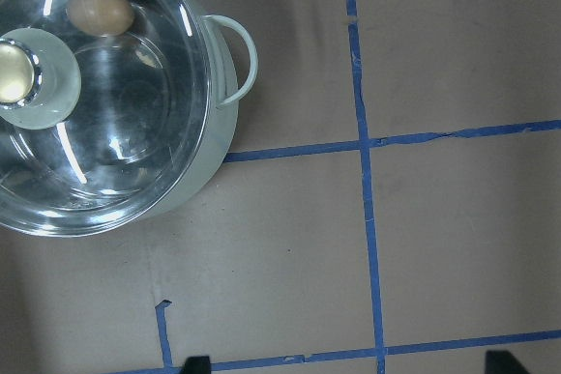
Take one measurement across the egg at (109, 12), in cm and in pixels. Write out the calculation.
Real size ≈ 6.0 cm
Opposite edges: (67, 12), (133, 12)
Size in pixels = 133 - 67 = 66 px
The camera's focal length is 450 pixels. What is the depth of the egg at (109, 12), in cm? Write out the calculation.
Depth = focal length × real size / size in pixels = 450 × 6.0 / 66 = 40.9 cm
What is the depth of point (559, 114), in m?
0.483
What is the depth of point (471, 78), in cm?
47.8
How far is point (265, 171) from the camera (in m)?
0.489
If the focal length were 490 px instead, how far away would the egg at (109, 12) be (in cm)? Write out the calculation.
Depth = focal length × real size / size in pixels = 490 × 6.0 / 66 = 44.5 cm
